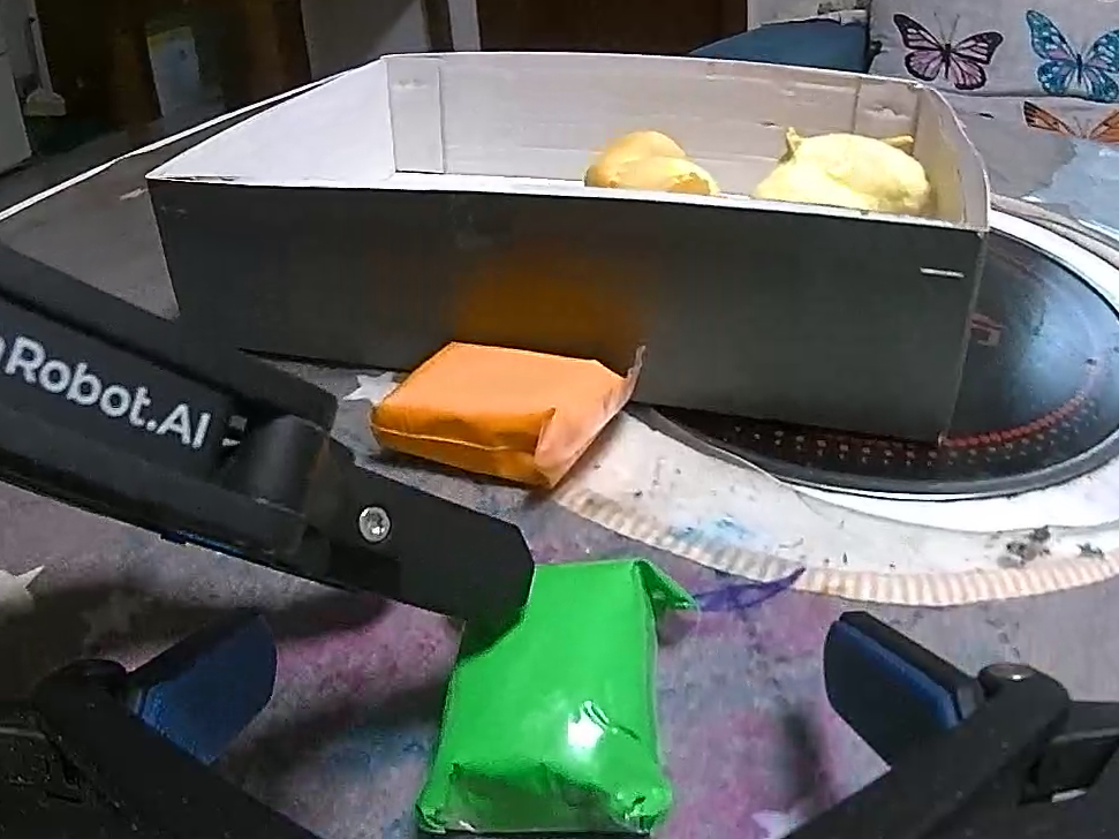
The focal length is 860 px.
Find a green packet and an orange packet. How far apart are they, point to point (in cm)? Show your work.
Green packet: at (550, 719), depth ≈ 13.2 cm
Orange packet: at (494, 413), depth ≈ 23.0 cm
Offset across the image ≈ 5.1 cm
Depth offset = 23.0 - 13.2 = 9.8 cm
Total distance = √(offset across the image² + depth offset²) = √(5.1² + 9.8²) = 11.0 cm
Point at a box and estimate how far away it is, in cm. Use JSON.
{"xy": [550, 282], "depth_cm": 25.2}
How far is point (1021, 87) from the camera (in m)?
1.339
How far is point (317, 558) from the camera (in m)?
0.122
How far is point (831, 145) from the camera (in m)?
0.302
